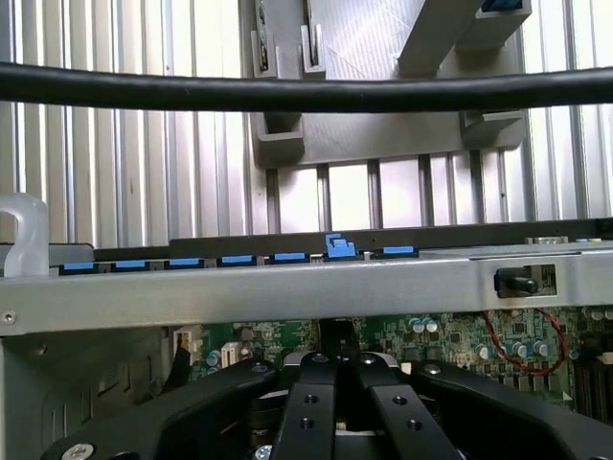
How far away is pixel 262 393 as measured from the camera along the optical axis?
0.104m

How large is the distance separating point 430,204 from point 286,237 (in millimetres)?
113

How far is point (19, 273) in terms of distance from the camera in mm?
141

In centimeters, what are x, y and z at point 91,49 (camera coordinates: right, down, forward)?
(-17.1, -14.7, 29.7)

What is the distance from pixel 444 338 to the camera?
0.873 feet

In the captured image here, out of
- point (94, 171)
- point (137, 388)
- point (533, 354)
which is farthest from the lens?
point (94, 171)

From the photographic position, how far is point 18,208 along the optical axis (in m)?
0.151

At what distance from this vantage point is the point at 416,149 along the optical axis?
0.946ft

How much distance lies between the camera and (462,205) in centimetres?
29.0

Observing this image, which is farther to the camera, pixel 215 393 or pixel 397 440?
pixel 215 393

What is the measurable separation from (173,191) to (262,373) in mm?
219

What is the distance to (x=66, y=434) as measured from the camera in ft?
0.508

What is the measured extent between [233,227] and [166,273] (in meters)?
0.171

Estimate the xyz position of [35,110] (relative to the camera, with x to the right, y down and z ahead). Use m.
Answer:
(-0.215, -0.099, 0.297)

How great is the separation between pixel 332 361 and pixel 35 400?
0.368ft

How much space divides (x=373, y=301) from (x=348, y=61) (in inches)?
9.04

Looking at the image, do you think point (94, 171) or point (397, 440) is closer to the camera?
point (397, 440)

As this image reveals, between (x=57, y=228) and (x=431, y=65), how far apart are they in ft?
1.023

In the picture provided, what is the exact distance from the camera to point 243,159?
29.3 centimetres

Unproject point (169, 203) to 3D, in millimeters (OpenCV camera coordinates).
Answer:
(-106, -24, 292)

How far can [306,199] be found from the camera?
291 mm

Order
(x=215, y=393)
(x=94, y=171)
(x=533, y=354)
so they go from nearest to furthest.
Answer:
1. (x=215, y=393)
2. (x=533, y=354)
3. (x=94, y=171)

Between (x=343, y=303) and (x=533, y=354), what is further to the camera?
(x=533, y=354)
